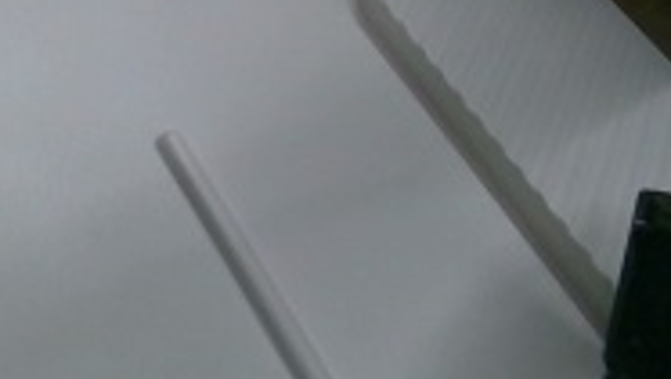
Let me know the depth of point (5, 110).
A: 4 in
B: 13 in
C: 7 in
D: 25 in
A
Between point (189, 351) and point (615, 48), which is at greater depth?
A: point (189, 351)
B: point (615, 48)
B
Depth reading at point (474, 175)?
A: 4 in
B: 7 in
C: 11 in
A
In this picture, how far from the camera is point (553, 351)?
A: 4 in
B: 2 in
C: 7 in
A
